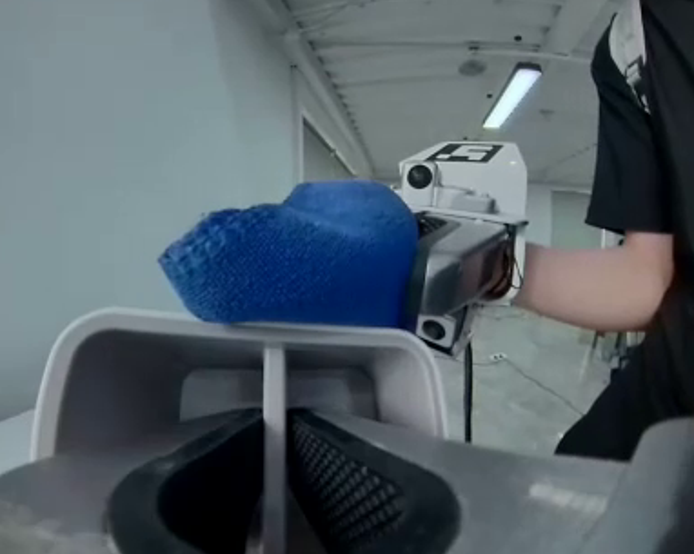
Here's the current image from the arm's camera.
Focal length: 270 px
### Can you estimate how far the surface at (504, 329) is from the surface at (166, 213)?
463.9 cm or so.

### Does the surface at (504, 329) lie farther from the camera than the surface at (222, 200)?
yes

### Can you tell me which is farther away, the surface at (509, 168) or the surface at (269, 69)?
the surface at (269, 69)

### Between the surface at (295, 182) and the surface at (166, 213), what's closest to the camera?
The surface at (166, 213) is closer.

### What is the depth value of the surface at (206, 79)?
I'd estimate 85.1 cm.

